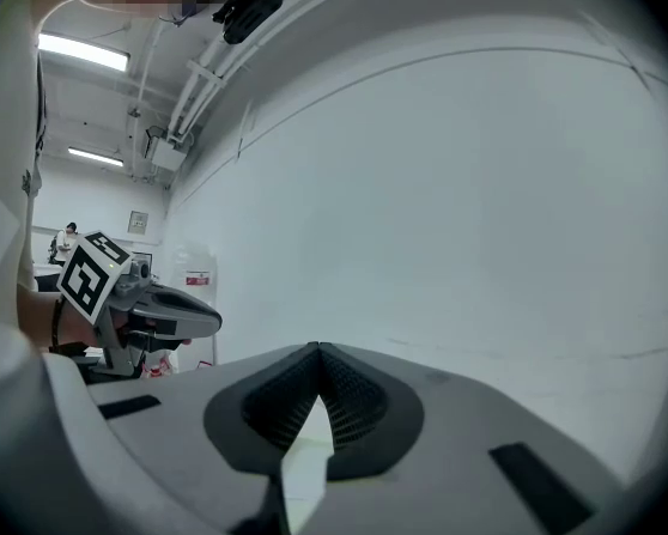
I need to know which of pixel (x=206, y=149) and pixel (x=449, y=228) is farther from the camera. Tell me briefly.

That would be pixel (x=206, y=149).

